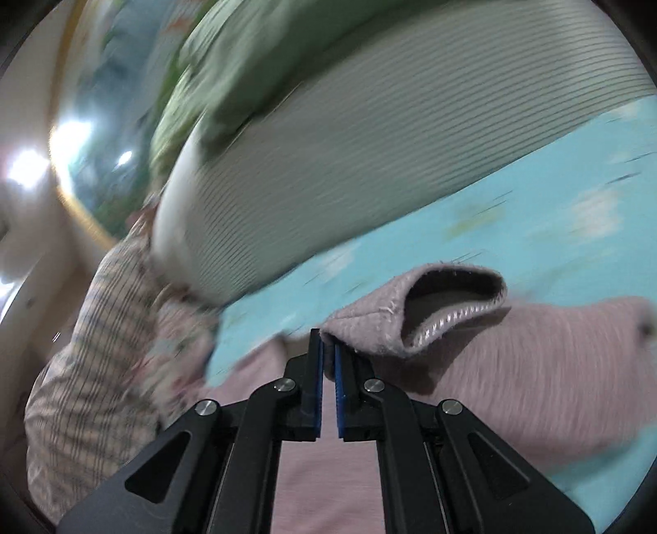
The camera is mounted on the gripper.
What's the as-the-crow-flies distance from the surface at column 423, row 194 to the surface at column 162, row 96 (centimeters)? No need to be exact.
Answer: About 78 cm apart.
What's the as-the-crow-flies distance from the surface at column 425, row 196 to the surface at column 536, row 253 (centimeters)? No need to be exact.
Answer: About 19 cm apart.
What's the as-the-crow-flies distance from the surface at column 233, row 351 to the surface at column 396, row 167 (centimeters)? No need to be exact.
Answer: About 51 cm apart.
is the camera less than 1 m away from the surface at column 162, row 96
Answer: Yes.
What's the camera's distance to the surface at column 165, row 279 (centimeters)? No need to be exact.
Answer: Depth: 73 cm.
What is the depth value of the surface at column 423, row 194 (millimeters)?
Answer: 330 mm, roughly.
